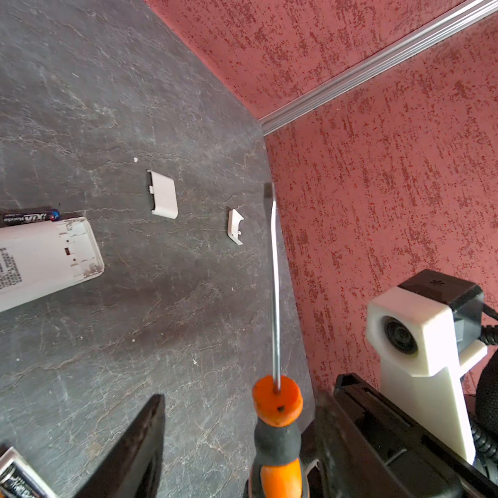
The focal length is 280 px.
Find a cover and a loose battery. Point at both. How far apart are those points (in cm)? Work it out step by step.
Cover: at (163, 194), depth: about 36.7 cm
Loose battery: at (30, 216), depth: about 22.4 cm
Difference across the image: about 8.0 cm
Depth difference = 36.7 - 22.4 = 14.3 cm
Total distance = sqrt(difference across the image^2 + depth difference^2) = sqrt(8.0^2 + 14.3^2) = 16.4 cm
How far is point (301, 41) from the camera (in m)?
0.60
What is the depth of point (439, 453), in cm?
14.3
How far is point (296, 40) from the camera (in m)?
0.60
